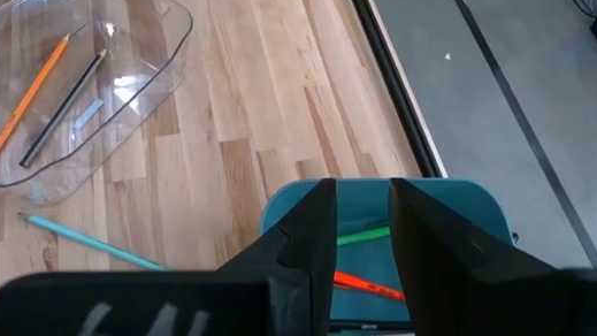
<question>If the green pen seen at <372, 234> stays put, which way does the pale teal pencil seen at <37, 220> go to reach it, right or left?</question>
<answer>right</answer>
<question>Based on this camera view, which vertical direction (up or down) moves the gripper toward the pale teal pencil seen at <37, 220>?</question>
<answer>down</answer>
